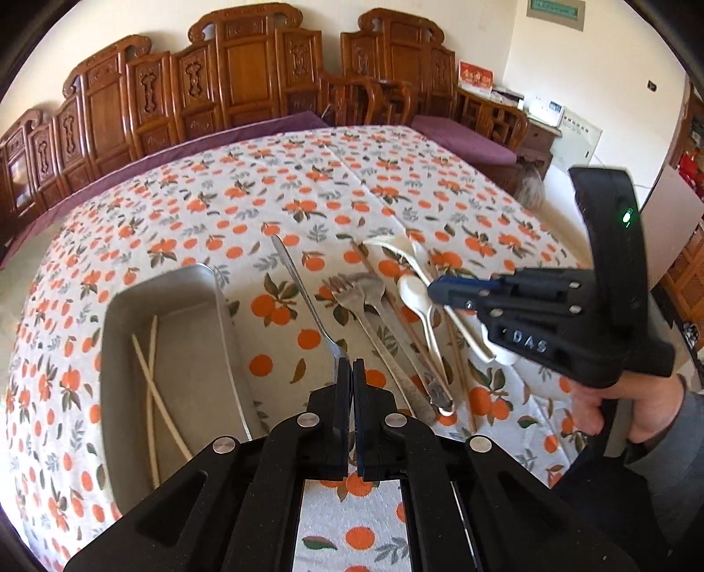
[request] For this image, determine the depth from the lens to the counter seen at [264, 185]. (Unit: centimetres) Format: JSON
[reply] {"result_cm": 39.9}
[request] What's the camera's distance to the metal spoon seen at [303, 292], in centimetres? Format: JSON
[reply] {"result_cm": 26.6}
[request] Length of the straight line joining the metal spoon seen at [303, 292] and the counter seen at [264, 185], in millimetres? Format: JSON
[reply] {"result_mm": 244}
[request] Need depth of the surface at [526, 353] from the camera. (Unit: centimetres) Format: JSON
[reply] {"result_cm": 12.1}
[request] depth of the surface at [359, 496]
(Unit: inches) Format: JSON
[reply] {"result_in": 6.2}
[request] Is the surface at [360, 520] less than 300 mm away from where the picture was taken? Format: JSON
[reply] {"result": true}
